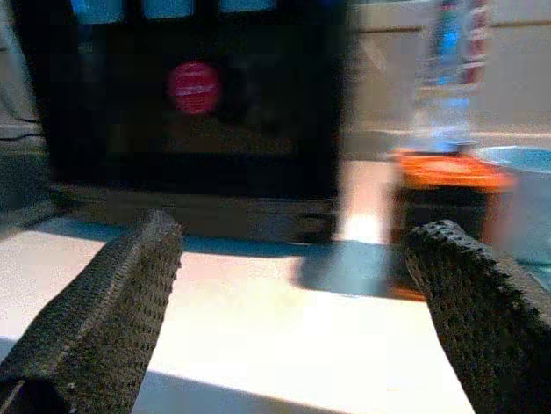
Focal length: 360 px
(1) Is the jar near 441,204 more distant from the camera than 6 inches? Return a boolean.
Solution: true
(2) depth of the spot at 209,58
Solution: That's 11.6 inches.
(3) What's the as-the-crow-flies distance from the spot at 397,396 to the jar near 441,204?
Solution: About 4.1 inches, straight-line.
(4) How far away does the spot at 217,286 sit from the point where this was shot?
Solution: About 9.7 inches from the camera.
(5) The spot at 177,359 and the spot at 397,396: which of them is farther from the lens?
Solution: I think the spot at 177,359.
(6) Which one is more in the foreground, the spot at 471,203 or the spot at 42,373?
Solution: It looks like the spot at 42,373 is nearer.
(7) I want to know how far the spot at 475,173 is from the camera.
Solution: The camera is 7.8 inches from the spot at 475,173.
